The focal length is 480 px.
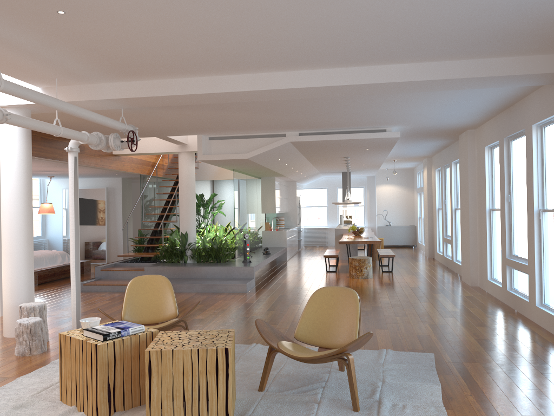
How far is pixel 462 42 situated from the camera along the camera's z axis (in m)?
4.11

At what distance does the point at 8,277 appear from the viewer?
5461 millimetres

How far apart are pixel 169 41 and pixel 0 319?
4.71 metres

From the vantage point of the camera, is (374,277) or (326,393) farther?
(374,277)

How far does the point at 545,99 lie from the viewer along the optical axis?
524cm

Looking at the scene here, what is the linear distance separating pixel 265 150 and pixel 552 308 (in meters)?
4.76

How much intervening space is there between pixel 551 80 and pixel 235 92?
125 inches

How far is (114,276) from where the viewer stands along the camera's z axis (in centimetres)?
908

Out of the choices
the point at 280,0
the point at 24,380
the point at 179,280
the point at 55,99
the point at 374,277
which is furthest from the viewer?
the point at 374,277

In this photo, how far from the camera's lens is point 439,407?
3325mm

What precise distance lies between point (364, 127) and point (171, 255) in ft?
14.9

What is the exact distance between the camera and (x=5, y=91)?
3814 mm

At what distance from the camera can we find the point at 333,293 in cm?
405

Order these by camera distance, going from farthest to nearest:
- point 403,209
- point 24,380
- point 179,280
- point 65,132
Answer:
point 403,209
point 179,280
point 65,132
point 24,380

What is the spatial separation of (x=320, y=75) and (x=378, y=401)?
10.1ft

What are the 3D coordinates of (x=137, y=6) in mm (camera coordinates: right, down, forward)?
(-946, -1368, 3258)

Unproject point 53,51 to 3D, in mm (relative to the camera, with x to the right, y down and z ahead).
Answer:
(-1925, -1348, 4128)

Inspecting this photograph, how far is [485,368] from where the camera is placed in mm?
4120

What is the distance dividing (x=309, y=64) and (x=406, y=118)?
2.93 metres

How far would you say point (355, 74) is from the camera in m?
4.77

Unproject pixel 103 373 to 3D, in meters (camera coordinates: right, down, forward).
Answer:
(-1.17, 1.11, 3.23)

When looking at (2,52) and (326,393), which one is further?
(2,52)

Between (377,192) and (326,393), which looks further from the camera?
(377,192)
